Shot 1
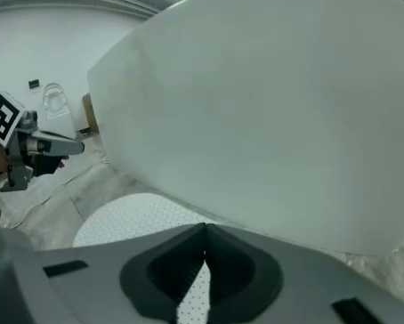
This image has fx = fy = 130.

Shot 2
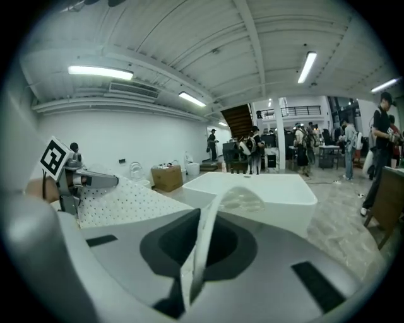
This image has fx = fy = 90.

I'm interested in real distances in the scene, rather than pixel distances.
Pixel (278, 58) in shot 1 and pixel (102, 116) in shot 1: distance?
78.5 centimeters.
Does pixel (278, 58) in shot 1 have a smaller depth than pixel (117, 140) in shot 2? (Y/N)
Y.
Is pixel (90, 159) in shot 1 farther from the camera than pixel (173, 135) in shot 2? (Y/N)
N.
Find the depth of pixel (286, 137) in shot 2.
286.4 centimeters.
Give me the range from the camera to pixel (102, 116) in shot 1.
60.2 centimeters.
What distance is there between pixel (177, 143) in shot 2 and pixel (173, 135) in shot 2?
37.3 centimeters.
